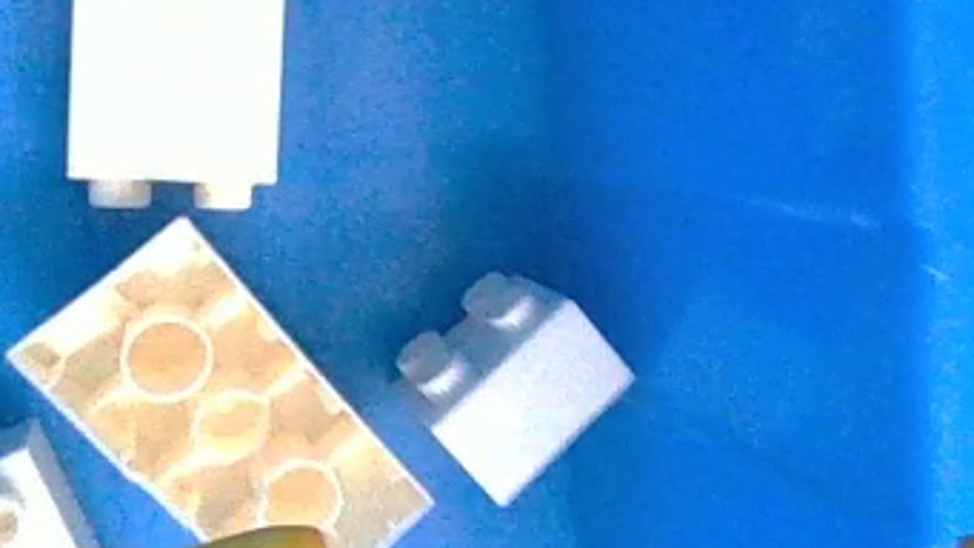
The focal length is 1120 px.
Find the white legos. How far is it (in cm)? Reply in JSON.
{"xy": [227, 415], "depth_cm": 17.6}
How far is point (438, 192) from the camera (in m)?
0.210
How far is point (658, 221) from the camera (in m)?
0.178
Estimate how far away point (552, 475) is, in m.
0.223
